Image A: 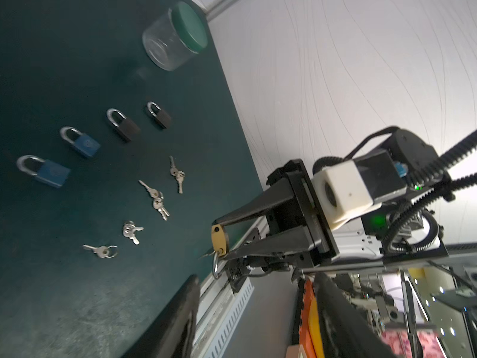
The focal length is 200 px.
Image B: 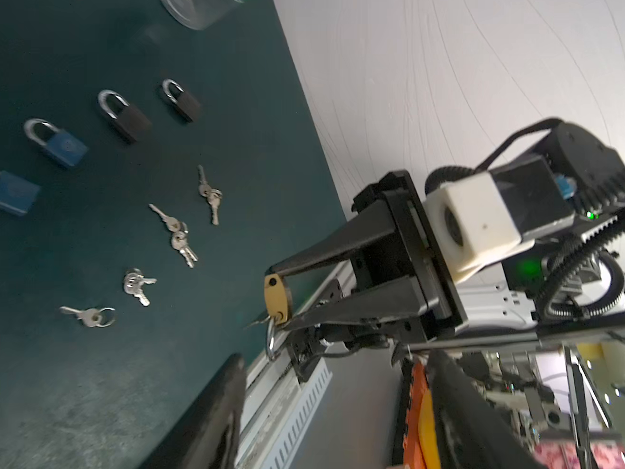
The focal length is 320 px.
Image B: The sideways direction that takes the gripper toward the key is left.
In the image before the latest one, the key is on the left.
